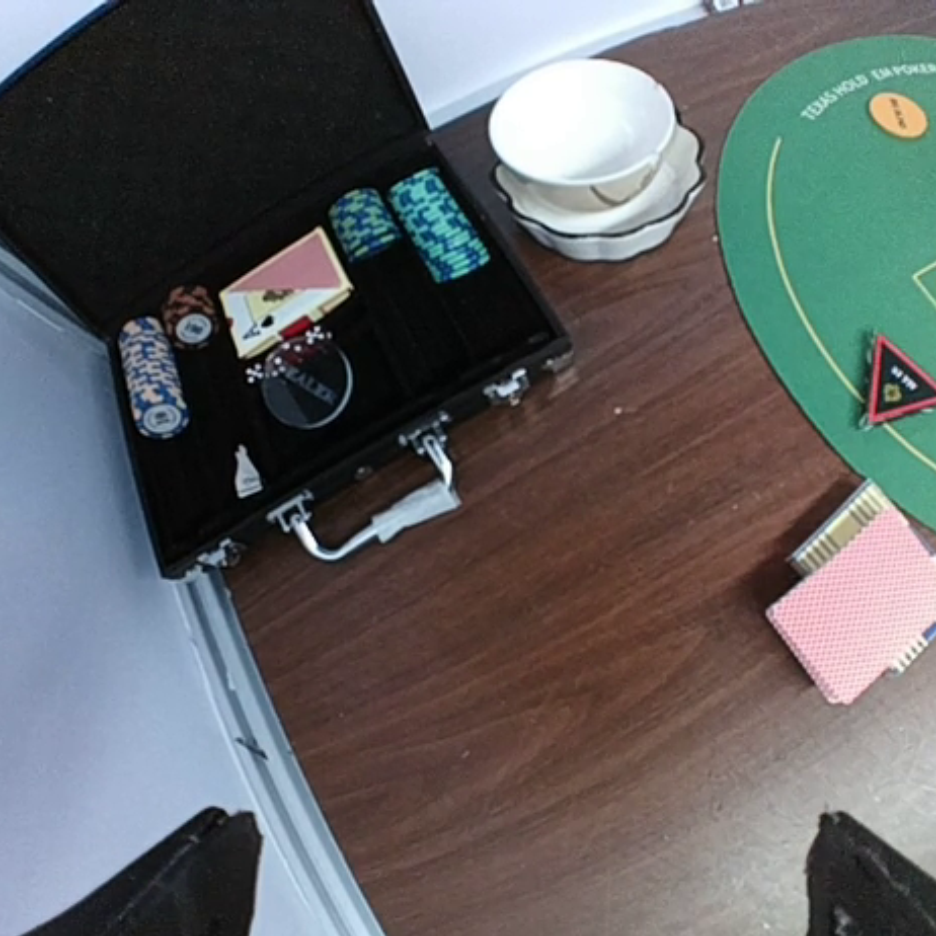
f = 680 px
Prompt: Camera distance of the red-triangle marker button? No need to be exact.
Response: 37 cm

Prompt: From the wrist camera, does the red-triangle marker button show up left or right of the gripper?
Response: right

